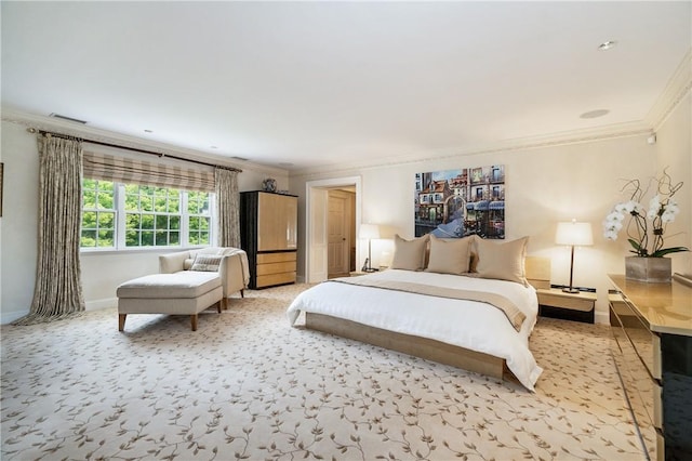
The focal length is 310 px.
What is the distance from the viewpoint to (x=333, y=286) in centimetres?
344

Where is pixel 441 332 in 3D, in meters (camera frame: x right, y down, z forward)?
(0.77, 0.83, 2.53)

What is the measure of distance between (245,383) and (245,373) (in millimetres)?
164

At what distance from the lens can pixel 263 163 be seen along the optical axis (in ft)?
20.3

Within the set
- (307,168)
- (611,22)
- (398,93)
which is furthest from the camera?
(307,168)

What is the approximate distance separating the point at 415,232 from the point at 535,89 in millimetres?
2748

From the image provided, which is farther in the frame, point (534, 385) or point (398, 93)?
point (398, 93)

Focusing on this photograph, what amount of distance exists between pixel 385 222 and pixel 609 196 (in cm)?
307

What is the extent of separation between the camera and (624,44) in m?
2.15

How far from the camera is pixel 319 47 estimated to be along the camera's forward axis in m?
2.22

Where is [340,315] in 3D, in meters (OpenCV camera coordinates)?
(-0.06, 0.85, 3.13)

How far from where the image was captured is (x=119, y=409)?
199 cm

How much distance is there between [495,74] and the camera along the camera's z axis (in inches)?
101

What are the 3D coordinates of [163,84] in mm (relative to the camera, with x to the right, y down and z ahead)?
(-1648, -1315, 2826)

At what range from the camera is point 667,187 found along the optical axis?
3.17 metres

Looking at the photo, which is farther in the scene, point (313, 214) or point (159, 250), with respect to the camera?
point (313, 214)

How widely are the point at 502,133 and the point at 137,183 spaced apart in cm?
518

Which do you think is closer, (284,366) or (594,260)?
(284,366)

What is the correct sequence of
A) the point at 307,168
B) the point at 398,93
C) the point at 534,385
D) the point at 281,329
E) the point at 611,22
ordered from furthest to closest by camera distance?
the point at 307,168
the point at 281,329
the point at 398,93
the point at 534,385
the point at 611,22

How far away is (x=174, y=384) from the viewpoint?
2.30m

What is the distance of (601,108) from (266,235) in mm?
5126

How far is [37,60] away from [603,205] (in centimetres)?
583

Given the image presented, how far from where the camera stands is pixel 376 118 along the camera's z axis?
11.9 ft
